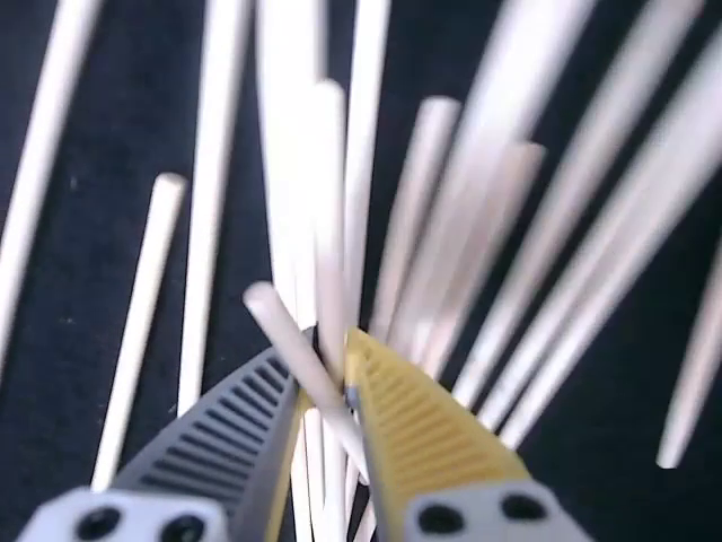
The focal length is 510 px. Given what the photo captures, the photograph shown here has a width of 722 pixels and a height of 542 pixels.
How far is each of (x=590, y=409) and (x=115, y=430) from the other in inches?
5.94

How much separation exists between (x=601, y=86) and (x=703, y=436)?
0.129m

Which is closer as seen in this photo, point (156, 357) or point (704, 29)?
point (704, 29)

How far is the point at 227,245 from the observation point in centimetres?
13.0

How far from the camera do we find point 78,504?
0.072 metres

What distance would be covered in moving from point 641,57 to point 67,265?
0.468ft

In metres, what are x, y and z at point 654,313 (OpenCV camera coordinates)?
(0.085, 0.014, 0.143)

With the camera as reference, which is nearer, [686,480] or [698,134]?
[698,134]

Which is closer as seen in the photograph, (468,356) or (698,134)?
(698,134)

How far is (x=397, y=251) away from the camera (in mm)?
131

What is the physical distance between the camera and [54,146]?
0.115 m

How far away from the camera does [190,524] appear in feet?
0.230

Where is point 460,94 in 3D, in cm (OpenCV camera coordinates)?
(2.4, -3.6, 11.0)

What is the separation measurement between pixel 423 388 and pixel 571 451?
0.098 metres

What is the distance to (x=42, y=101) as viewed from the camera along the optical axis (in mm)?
110

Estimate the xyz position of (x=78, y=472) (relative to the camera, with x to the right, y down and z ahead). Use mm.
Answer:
(-92, 71, 176)

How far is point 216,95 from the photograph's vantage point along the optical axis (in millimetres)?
111

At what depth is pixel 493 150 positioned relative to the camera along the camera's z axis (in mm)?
117

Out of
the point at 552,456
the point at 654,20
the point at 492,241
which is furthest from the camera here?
the point at 552,456

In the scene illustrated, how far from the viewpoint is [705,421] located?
16.6 cm

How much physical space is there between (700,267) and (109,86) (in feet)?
0.490

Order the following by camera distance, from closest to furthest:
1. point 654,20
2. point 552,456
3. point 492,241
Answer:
point 654,20 < point 492,241 < point 552,456

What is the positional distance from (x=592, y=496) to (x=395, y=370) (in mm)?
124
